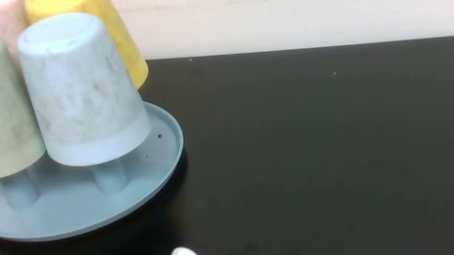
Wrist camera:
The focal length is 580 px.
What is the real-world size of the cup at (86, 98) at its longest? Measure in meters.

Roughly 0.091 meters at its longest.

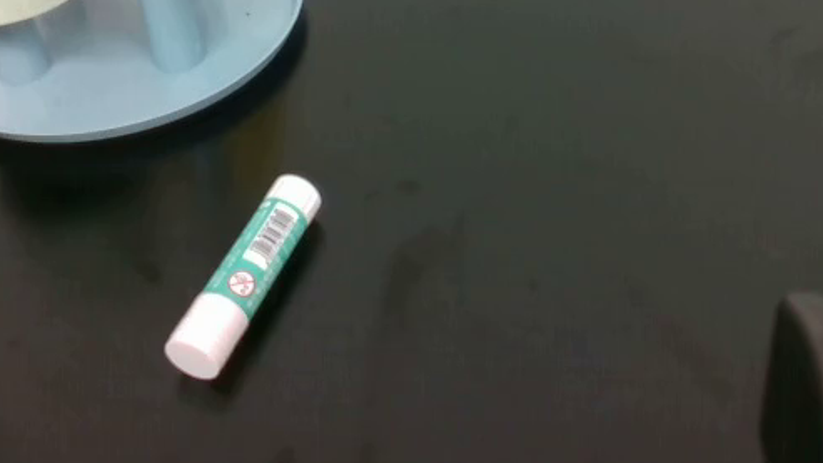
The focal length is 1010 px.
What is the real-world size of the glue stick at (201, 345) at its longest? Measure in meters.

Roughly 0.077 meters at its longest.

